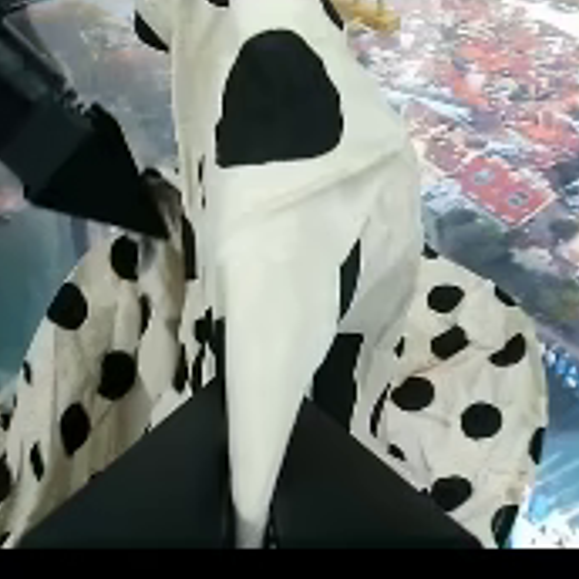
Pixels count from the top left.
Input: How far away does the spot at 513,143 sit from the point where this was shot? Use mm. Tell me briefly.
Output: 660 millimeters.
Input: What distance separates the spot at 89,277 from the camera? Use mm. Answer in a sentence.
Output: That's 454 millimeters.
Input: how far away is the spot at 543,503 from the camera in this shot
Use mm. Answer in a sentence.
Output: The spot at 543,503 sits about 440 millimeters away.
